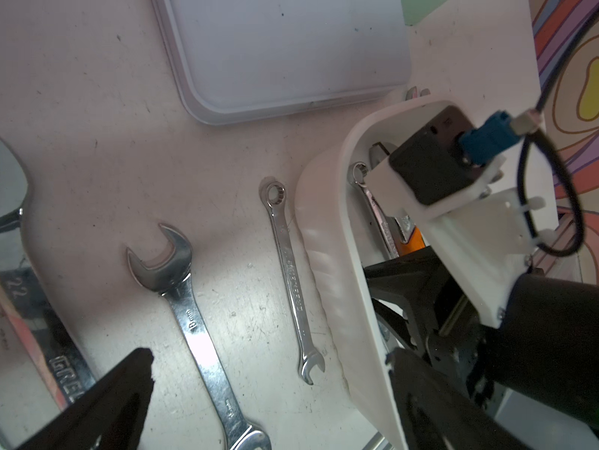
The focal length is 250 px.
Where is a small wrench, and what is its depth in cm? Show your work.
Location: (311, 357)
Opposite edges: (271, 182), (311, 368)
Apparent size = sqrt((311 - 271)**2 + (368 - 182)**2) = 190 px
Actual size ~ 13.9 cm
Depth = focal length * actual size / apparent size = 250 * 13.9 / 190 = 18.3 cm
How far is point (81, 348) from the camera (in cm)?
13.3
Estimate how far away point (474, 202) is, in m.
0.126
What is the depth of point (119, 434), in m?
0.080
